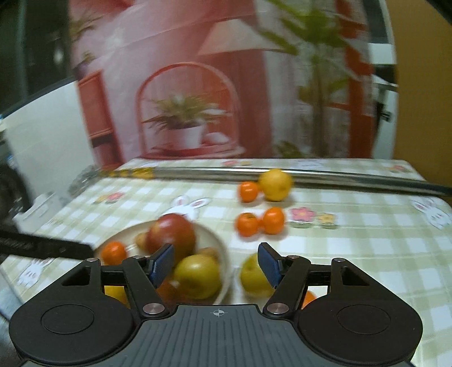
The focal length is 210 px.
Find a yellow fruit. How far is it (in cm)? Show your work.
Pixel: (275, 182)
Endpoints: (262, 191), (291, 177)
Size in the image = sqrt((291 - 262)^2 + (191 - 177)^2) = 32 px
Actual size ≈ 6.0 cm
Distance = focal length * actual size / size in the image = 210 * 6.0 / 32 = 39.4 cm
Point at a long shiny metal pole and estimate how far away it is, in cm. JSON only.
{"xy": [335, 180], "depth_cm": 39.4}
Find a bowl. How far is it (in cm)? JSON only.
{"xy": [206, 238], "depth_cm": 30.2}
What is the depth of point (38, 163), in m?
1.195
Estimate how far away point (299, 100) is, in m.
0.683
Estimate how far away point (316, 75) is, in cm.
61.3
